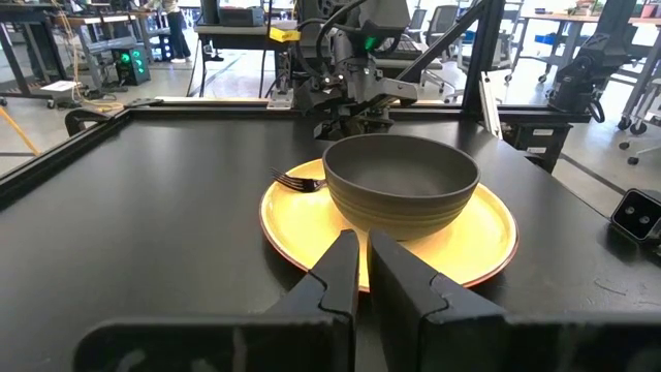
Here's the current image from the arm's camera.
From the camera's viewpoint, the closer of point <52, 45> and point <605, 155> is point <605, 155>.
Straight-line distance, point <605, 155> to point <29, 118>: 198 inches.
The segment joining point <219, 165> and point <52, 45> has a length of 169 inches.
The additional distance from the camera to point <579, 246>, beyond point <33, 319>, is 3 inches.
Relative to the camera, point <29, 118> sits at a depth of 121 inches.
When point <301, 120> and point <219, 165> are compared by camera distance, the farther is point <301, 120>.
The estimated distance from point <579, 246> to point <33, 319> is 20 inches.
